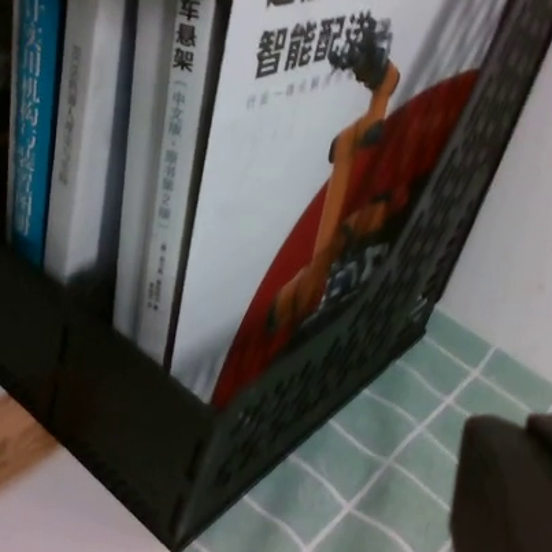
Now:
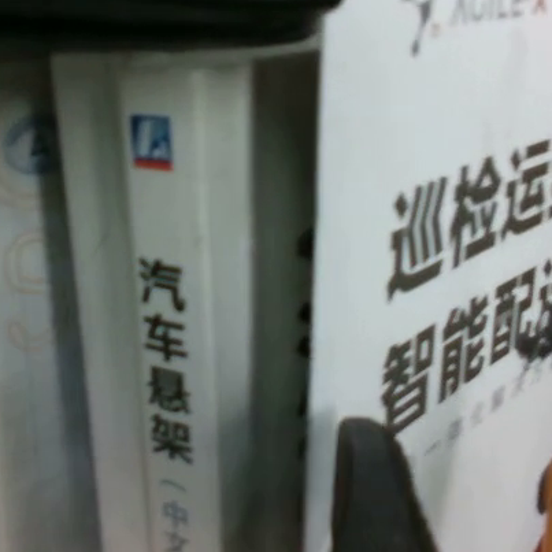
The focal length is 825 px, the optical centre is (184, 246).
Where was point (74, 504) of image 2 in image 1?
[118, 120]
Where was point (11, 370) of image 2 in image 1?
[104, 37]
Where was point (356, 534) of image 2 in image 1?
on the gripper
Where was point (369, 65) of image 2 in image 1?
out of view
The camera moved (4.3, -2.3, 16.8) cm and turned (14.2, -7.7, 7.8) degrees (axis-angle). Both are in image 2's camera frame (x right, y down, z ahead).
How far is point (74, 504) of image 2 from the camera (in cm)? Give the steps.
Match in image 1: (118, 120)
Lens distortion: small
With the camera's turn undone = (118, 120) rotated by (-14.2, 7.7, -7.8) degrees = (227, 328)
Parallax in y = 328 - 504 = -176 px
Pixels from centre = 328 - 246 = 82 px
Depth = (focal length · move down - pixels from centre · move ahead) / parallax = (825 · (-2.3) - 82 · 16.8) / (-176) = (-1897.5 - 1377.6) / (-176) = -3275.1 / (-176) = 18.6 cm
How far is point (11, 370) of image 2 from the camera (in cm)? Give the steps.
Match in image 1: (104, 37)
Lens distortion: small
With the camera's turn undone = (104, 37) rotated by (-14.2, 7.7, -7.8) degrees = (203, 251)
Parallax in x = 203 - 11 = 192 px
Pixels from centre = 203 - 184 = 19 px
Depth = (focal length · move right - pixels from centre · move ahead) / parallax = (825 · 4.3 - 19 · 16.8) / 192 = (3547.5 - 319.2) / 192 = 3228.3 / 192 = 16.8 cm
